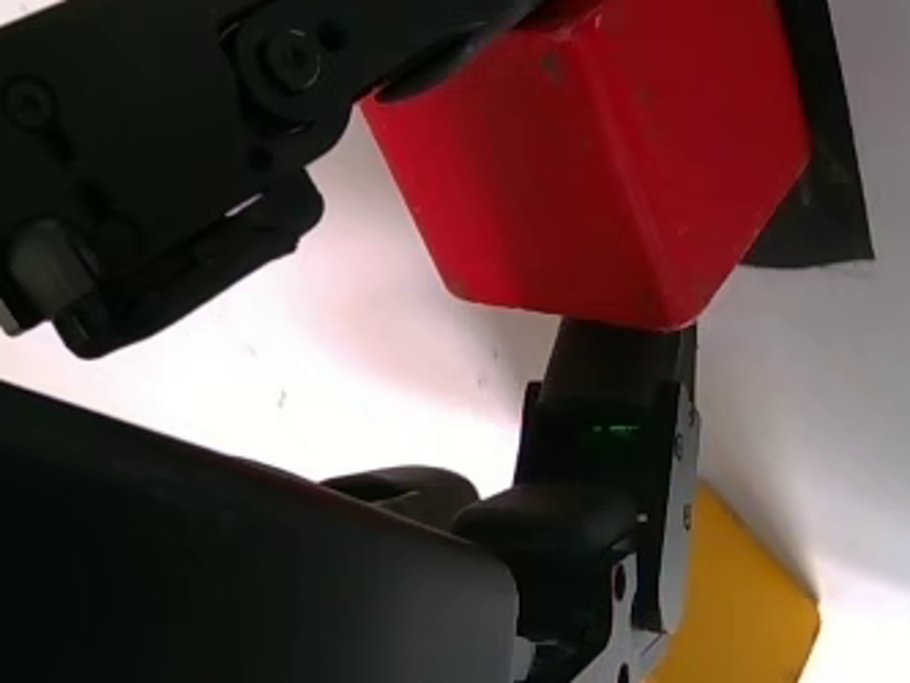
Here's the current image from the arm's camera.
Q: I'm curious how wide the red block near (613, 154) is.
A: roughly 6.2 centimeters
